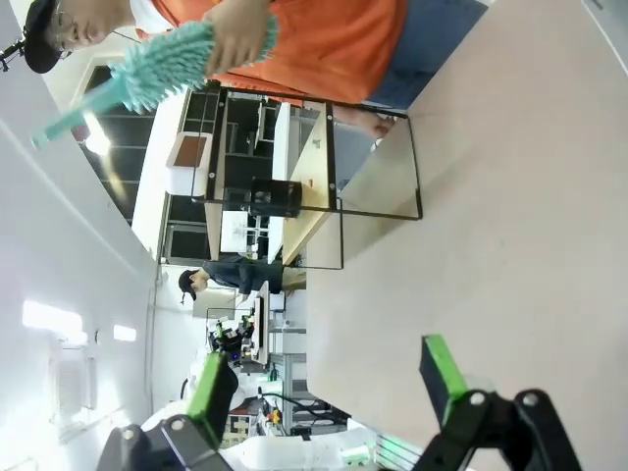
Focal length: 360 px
- What's the camera's distance to the point at <577, 337>?
- Roughly 0.26 m.
- Tell me the distance from the camera to the point at <122, 355>.
- Roughly 3.97 m.
- Depth reading at the point at <102, 209>?
- Roughly 3.36 m.
- Which of the point at <515, 136> and the point at <100, 77> is at the greater distance from the camera?
- The point at <100, 77>.
- Find the distance between the point at <279, 392> and the camera.
- Roughly 2.32 m.
- What's the as-the-crow-flies distance from the point at <100, 77> to the point at <122, 355>?
- Roughly 4.89 m.
